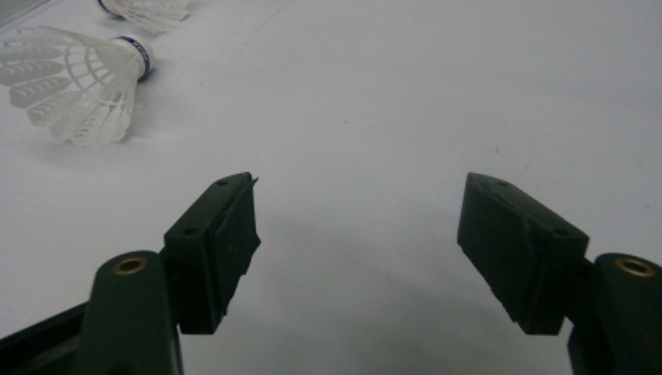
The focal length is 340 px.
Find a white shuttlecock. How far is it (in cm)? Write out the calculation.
Position in the image: (72, 74)
Opposite edges: (68, 140), (78, 34)
Size in pixels = √((78 − 68)² + (140 − 34)²) = 106 px
Real size ≈ 5.7 cm
Depth = focal length × real size ÷ size in pixels = 340 × 5.7 ÷ 106 = 18.3 cm
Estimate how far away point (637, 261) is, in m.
0.07
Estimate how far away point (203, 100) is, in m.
0.20
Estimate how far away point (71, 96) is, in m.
0.19
